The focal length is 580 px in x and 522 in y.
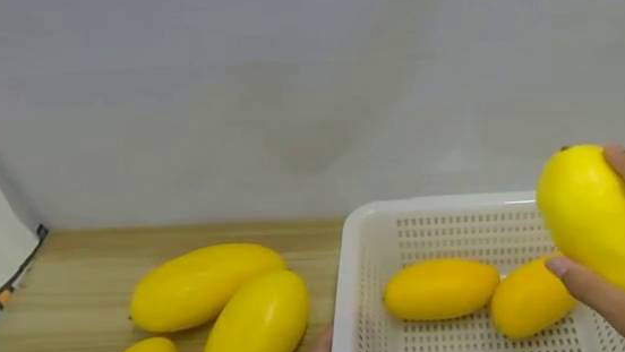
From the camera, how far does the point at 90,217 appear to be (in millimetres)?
762

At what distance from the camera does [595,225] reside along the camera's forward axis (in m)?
0.322

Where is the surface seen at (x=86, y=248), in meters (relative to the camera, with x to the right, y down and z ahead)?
(-0.265, 0.097, 0.754)

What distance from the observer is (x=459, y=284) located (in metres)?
0.545

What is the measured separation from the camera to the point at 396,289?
55.1cm

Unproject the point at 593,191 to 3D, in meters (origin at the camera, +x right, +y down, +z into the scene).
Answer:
(0.169, 0.011, 0.326)

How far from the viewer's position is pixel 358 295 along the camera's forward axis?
51.1 cm

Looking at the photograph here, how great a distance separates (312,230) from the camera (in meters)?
0.709

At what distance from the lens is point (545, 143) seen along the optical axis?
2.011 feet

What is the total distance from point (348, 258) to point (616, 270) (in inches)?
10.15

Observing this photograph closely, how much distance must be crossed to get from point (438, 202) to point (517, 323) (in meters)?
0.150

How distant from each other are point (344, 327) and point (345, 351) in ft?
0.077

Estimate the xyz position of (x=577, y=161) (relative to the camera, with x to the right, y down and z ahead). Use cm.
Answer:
(16.6, -1.0, 34.1)

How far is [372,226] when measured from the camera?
555mm

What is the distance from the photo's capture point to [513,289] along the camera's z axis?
1.784ft
